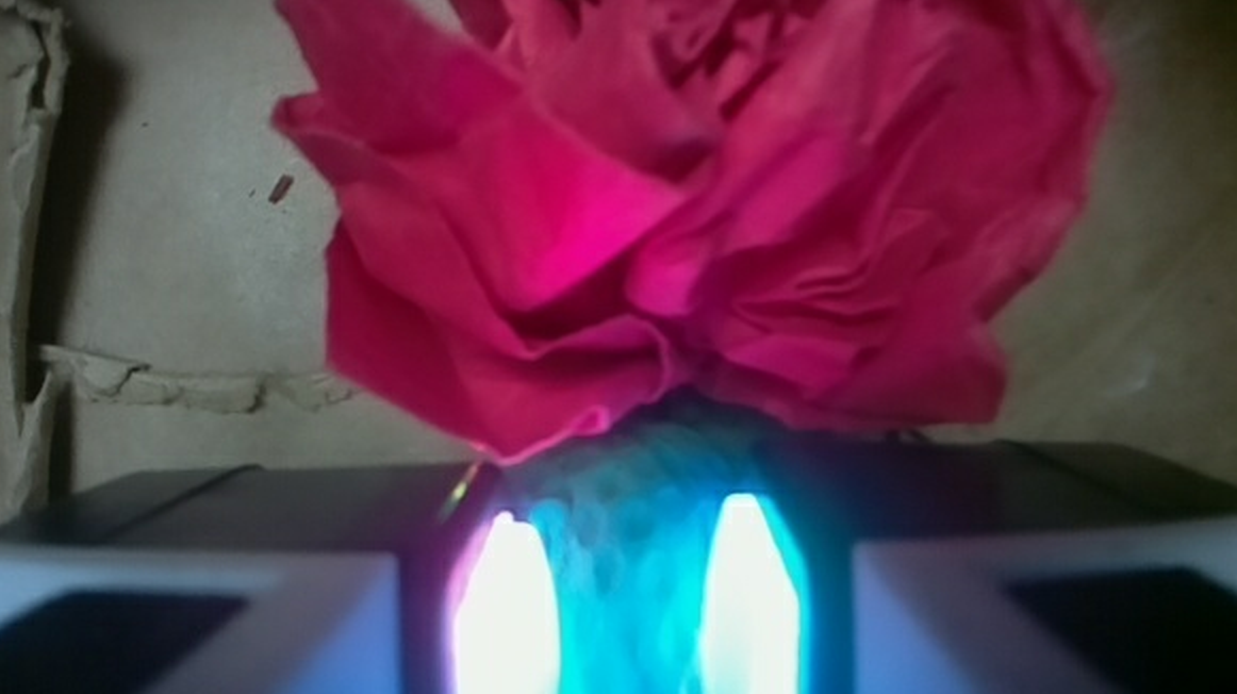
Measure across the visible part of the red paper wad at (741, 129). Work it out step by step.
Actual size ~ 5.7 cm
Opposite edges: (313, 165), (1104, 99)
Apparent size = sqrt((1104 - 313)**2 + (165 - 99)**2) = 794 px
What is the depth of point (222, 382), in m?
0.082
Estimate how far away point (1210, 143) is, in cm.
7.6
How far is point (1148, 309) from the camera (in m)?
0.078
